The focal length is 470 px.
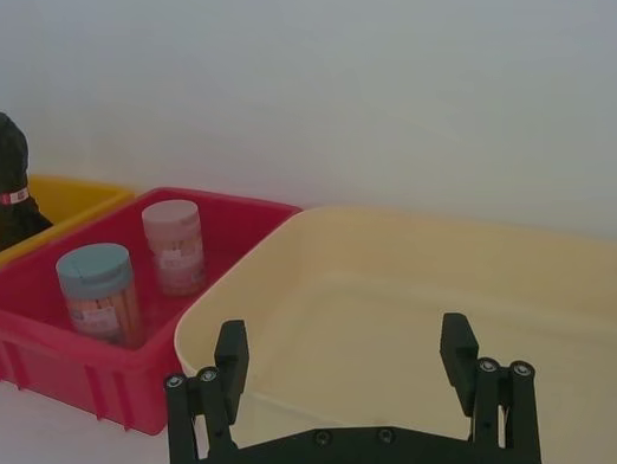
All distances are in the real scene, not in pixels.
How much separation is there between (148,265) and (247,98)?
0.651 feet

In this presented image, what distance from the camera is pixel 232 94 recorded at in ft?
1.490

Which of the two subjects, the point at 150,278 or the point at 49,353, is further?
the point at 150,278

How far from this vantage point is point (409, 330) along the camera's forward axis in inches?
15.42

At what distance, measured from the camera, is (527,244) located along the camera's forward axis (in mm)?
389

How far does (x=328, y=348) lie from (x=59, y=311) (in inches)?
9.18

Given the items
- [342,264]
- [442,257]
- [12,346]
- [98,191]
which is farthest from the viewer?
[98,191]

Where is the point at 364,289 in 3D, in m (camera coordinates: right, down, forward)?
(0.054, 0.055, 0.448)

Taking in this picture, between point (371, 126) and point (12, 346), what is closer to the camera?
point (12, 346)

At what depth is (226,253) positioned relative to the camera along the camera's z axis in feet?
1.657

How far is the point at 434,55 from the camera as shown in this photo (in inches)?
15.10

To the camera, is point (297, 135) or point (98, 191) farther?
point (98, 191)

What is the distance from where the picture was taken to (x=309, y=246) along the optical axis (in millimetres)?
441

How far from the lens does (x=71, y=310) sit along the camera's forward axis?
1.114 ft

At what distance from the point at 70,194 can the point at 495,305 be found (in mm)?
469

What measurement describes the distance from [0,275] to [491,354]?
38.3cm

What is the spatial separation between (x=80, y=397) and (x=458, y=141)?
0.354 meters

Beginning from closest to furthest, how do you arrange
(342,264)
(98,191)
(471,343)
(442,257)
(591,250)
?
1. (471,343)
2. (591,250)
3. (442,257)
4. (342,264)
5. (98,191)

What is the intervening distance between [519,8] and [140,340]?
395 mm

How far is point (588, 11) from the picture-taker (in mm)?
338

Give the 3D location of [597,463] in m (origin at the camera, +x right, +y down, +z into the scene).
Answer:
(0.177, 0.142, 0.277)

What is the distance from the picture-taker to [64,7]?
473 millimetres

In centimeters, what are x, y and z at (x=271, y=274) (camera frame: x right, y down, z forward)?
(-3.1, 3.5, 39.1)
